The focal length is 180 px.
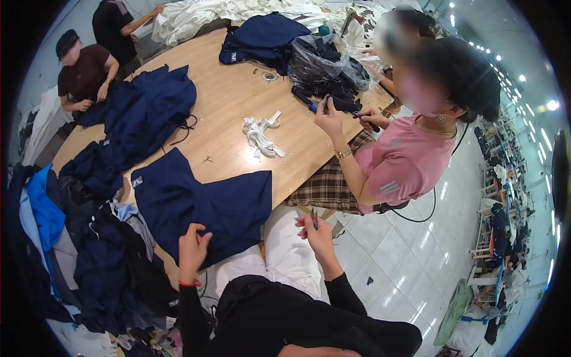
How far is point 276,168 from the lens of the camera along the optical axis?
26.21 inches

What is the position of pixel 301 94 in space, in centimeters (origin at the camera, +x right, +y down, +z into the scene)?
(6.4, -38.1, 78.1)

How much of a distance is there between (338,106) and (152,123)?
689mm

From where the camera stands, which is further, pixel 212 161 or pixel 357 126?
pixel 357 126

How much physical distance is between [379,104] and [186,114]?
39.85 inches

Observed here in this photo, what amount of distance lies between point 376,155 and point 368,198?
13.3 centimetres

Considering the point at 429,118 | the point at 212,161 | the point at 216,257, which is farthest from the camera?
the point at 212,161

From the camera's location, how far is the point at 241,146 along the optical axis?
0.668 m

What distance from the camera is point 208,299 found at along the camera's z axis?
109.2 cm

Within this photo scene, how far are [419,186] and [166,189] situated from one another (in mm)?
780

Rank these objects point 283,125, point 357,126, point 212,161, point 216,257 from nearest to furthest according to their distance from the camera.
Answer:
point 216,257
point 212,161
point 283,125
point 357,126

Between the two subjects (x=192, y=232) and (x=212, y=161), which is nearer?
(x=192, y=232)

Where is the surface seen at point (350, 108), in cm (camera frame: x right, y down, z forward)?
(21.8, -24.0, 58.2)

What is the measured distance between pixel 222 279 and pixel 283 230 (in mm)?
293

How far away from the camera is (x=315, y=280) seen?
564 mm

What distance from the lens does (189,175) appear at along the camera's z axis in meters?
0.587

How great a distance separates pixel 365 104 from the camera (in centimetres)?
88.2

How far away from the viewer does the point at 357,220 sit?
5.045 ft

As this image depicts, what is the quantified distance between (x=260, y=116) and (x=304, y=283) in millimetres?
651

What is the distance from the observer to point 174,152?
61.0 cm

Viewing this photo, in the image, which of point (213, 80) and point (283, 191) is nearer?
point (283, 191)

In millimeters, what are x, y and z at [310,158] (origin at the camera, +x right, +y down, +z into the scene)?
(88, -74, 705)

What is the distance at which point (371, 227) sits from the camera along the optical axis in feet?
5.035
